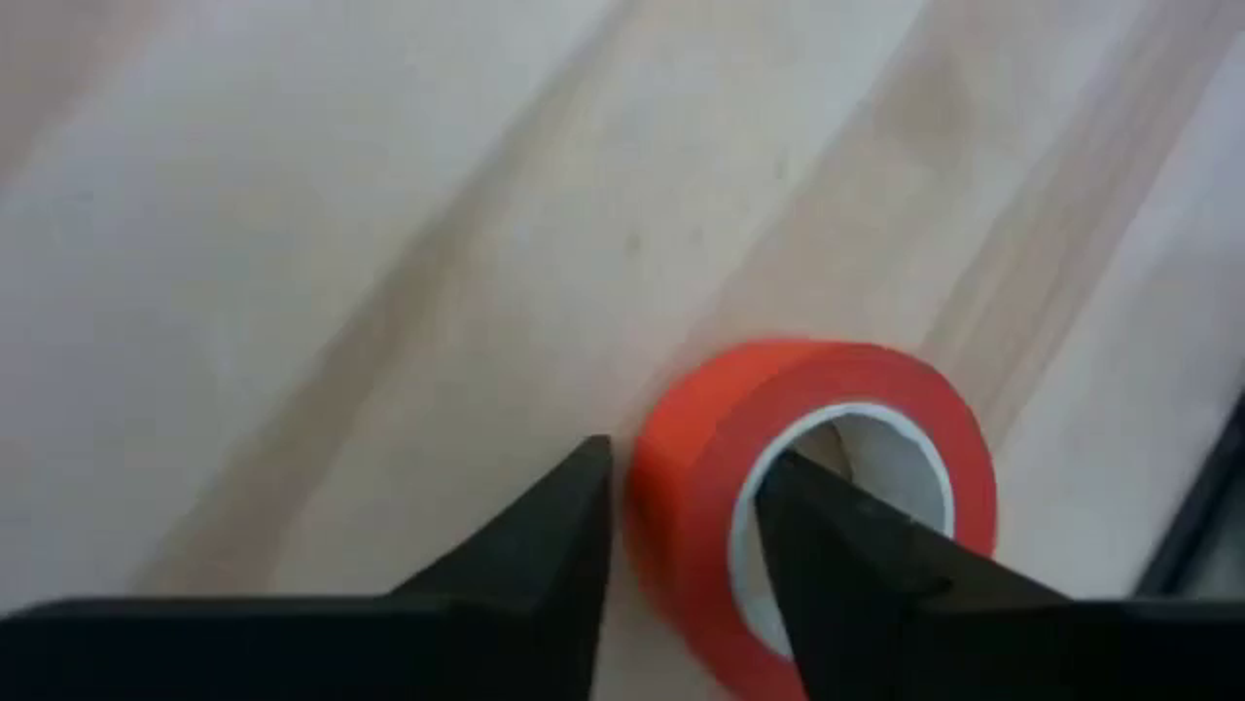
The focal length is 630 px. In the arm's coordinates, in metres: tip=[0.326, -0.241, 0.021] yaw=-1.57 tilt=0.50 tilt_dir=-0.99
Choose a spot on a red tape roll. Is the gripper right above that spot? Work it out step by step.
Red tape roll: pixel (775, 386)
Going straight down, the gripper lands at: (685, 467)
Gap right in the picture ≈ 0.004 m
Gap up in the picture ≈ 0.016 m
Picture right, in the arm's axes = (cos(yaw), sin(yaw)) = (cos(-1.57), sin(-1.57)) = (0.001, -1.000)
Picture up, in the arm's axes = (-sin(yaw), cos(yaw)) = (1.000, 0.001)
Move = gap right × picture right + gap up × picture up = 0.004 × (0.001, -1.000) + 0.016 × (1.000, 0.001) = (0.016, -0.004) m
Target = tip + move = (0.326, -0.241) + (0.016, -0.004) = (0.342, -0.245) m
Distance to move = √(0.016² + (-0.004)²) = 0.016 m
Lined up (within 0.02 m)? 0.016 < 0.02, so yes
